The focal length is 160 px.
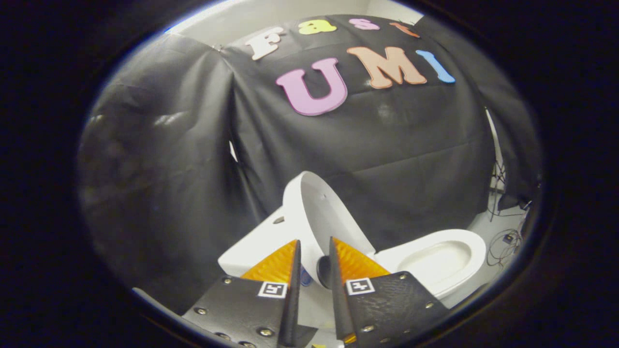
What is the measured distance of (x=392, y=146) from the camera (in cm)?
62.3

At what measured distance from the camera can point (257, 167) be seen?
676 mm

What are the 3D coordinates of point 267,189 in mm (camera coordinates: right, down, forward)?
(-208, 49, 695)

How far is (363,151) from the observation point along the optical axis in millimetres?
653

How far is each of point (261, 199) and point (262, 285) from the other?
66.3 centimetres

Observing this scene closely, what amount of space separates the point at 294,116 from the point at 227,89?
403 millimetres

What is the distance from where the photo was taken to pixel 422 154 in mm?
594

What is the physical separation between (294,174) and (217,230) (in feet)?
1.474

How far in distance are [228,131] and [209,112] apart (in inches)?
5.94

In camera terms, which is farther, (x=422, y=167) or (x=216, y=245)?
(x=422, y=167)

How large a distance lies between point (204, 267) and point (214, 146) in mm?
630

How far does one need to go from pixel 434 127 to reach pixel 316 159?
61.5cm

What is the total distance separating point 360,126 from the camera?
636 millimetres

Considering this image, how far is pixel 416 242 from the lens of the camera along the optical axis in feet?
1.470

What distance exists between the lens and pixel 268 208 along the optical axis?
0.705m

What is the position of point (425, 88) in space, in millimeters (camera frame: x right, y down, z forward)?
(570, -535, 513)

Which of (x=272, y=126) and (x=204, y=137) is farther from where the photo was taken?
(x=272, y=126)

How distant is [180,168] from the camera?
0.472 meters

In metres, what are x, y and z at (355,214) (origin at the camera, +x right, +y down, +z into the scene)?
(0.202, 0.188, 0.718)

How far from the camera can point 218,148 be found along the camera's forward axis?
560 mm

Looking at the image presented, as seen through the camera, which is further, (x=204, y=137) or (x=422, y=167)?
(x=422, y=167)
